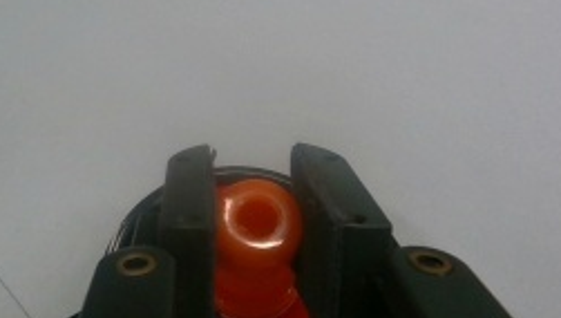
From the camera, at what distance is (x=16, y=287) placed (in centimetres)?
12.3

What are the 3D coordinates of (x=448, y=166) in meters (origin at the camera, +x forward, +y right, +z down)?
(0.163, 0.052, 0.003)

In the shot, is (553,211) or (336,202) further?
(553,211)

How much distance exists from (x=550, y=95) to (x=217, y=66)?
0.391 ft

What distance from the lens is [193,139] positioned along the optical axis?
0.159 meters

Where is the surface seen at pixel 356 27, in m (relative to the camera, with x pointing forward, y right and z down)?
(0.200, 0.029, -0.052)

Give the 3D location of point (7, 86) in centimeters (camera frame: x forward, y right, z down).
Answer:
(16.4, -9.9, -2.6)

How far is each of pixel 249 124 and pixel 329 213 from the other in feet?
0.300

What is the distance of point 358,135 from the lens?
16.7cm

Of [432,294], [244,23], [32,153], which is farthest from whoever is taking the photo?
[244,23]

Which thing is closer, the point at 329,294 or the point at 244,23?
the point at 329,294

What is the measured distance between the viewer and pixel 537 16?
0.215 m

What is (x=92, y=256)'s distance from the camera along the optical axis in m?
0.130

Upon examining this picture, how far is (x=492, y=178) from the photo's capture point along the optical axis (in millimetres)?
162

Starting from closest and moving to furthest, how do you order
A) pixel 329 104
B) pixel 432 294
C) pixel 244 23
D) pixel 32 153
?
1. pixel 432 294
2. pixel 32 153
3. pixel 329 104
4. pixel 244 23

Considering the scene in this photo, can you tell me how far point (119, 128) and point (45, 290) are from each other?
0.191 ft

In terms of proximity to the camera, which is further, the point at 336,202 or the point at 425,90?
the point at 425,90

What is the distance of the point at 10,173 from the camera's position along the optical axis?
143 mm

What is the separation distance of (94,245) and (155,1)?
0.372 ft

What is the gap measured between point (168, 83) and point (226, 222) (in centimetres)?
9.5

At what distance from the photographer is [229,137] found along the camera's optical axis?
0.161 meters

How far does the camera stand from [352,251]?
75 millimetres

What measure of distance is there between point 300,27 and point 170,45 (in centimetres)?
5.2
